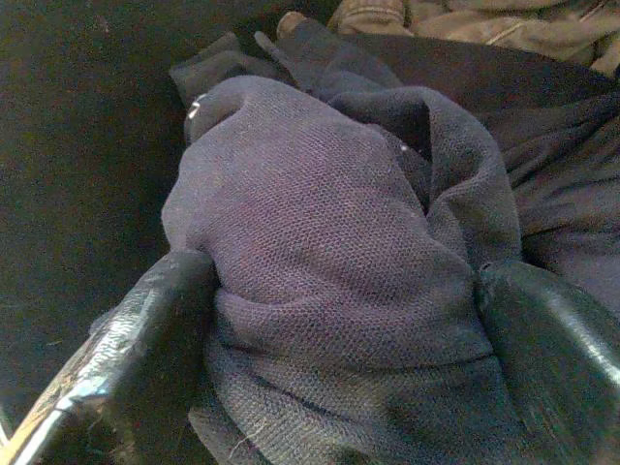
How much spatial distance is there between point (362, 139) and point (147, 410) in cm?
7.6

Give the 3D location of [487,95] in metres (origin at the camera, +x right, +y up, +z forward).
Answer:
(0.079, 0.063, 0.179)

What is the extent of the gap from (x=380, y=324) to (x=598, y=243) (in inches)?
3.47

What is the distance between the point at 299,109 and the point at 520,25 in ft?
0.494

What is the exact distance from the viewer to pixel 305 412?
7.6 cm

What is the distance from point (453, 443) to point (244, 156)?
0.083m

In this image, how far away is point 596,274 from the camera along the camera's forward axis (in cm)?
11.7

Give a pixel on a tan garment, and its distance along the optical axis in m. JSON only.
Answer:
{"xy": [483, 18], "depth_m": 0.208}

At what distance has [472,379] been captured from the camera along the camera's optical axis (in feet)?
0.274

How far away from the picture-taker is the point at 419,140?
0.121 meters

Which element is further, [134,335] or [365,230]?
[365,230]

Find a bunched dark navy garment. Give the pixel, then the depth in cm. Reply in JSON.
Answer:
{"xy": [321, 233], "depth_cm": 8.5}

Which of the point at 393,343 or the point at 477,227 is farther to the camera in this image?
the point at 477,227

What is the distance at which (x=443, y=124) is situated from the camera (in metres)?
0.113

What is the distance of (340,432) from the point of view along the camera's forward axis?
0.074 m

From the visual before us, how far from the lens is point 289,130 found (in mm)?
104

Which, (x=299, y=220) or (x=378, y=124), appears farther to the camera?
(x=378, y=124)

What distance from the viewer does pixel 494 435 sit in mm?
80

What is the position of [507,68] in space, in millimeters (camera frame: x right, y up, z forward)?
(88, 74, 177)
